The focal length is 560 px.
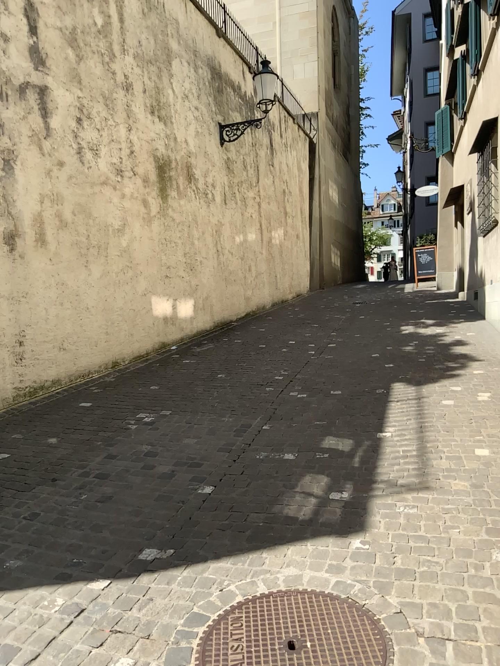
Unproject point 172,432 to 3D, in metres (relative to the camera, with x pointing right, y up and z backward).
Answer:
(-0.67, -0.85, -4.70)

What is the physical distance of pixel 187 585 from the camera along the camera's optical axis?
2.51m

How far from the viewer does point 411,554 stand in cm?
260

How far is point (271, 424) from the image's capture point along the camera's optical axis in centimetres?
477

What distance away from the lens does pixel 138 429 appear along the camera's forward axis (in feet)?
15.7

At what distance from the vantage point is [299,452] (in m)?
4.05

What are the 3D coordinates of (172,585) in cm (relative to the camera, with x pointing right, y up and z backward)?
(-36, -115, -252)

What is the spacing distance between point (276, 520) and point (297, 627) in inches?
34.9

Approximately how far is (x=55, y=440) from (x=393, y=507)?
2.81 meters

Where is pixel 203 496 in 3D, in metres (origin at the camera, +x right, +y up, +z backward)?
(-0.30, -1.03, -3.44)

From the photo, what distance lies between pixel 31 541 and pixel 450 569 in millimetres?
2109

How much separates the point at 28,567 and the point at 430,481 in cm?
226

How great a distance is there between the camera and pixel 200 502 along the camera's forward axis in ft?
11.1

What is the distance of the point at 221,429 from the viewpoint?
4711mm

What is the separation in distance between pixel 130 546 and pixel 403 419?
8.26 feet

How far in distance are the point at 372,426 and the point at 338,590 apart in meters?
2.16

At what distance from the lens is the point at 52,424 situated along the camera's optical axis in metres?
5.00

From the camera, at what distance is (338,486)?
11.2 ft
